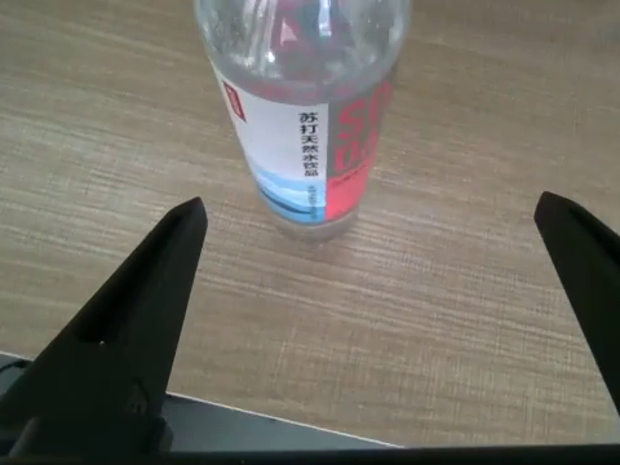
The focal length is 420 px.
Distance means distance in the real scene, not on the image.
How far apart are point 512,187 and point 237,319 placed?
18.6 centimetres

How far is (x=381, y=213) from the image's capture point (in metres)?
0.25

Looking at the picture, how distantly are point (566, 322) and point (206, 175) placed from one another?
229mm

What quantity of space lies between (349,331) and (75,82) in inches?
9.36

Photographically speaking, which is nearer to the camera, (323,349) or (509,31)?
(323,349)

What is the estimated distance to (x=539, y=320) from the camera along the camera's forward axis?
0.756 ft

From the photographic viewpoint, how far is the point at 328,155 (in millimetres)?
147

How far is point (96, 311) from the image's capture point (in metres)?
0.08

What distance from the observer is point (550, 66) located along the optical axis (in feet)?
0.93

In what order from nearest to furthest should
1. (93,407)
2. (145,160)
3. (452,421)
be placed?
1. (93,407)
2. (452,421)
3. (145,160)

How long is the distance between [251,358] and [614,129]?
27.7 cm

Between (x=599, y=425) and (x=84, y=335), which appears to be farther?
(x=599, y=425)

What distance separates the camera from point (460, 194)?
256 millimetres

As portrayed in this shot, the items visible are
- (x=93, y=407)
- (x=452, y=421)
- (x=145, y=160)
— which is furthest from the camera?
(x=145, y=160)

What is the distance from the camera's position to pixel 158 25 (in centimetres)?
29.3

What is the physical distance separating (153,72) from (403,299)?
218mm

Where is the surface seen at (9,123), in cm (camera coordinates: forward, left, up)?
(27.5, 18.9, 6.9)

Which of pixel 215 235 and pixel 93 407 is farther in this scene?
pixel 215 235

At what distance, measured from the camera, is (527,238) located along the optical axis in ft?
0.81

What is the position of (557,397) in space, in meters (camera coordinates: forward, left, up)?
(0.218, -0.134, -0.089)

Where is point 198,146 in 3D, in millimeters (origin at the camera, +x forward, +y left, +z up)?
(268, 69, 54)

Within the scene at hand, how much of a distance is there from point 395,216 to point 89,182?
187 mm

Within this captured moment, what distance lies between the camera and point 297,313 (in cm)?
23.7
